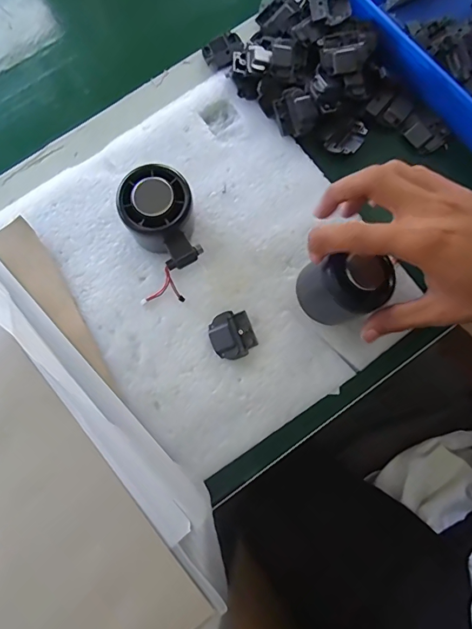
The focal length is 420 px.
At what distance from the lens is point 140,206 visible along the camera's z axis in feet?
1.00

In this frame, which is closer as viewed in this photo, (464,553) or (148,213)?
(148,213)

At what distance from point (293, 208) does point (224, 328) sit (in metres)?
0.12

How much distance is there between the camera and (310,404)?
1.137ft

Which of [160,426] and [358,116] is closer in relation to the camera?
[160,426]

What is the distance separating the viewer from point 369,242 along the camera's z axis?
0.27m

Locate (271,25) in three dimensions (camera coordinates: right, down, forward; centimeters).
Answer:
(3.2, -26.3, 38.1)

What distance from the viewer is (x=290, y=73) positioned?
368 mm

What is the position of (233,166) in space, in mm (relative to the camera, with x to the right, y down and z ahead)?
(-2, -130, 370)

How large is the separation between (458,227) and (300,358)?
149 mm

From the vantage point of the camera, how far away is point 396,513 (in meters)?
0.42

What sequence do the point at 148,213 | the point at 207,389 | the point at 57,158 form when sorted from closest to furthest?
the point at 148,213
the point at 207,389
the point at 57,158

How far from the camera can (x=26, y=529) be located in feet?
1.01

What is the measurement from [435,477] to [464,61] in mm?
385

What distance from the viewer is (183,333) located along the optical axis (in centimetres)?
34.8

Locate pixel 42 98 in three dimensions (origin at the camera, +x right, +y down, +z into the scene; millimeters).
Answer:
(-182, -204, 389)

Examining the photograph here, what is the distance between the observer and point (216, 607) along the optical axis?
30.0 centimetres

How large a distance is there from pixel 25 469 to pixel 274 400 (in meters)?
0.20

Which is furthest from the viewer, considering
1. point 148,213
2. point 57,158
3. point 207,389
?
point 57,158

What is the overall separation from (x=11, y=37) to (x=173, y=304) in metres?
0.31

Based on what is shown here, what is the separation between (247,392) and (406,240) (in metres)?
0.16

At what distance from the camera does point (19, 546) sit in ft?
1.00

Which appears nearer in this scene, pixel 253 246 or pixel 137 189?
pixel 137 189
